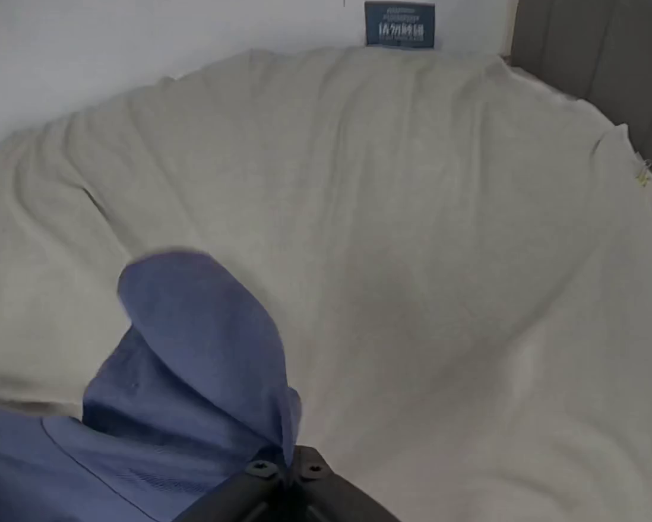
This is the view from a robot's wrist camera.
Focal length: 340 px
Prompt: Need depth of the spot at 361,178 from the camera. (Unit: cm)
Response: About 30.7 centimeters

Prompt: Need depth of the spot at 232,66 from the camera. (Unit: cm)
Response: About 53.8 centimeters

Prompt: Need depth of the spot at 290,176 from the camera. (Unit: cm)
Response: About 31.1 centimeters

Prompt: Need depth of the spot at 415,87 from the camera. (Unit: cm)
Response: About 44.7 centimeters

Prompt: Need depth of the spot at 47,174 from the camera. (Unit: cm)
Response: About 36.0 centimeters

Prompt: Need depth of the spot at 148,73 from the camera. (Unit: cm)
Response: About 66.4 centimeters

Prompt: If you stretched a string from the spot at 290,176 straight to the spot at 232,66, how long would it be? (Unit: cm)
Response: About 38.0 centimeters

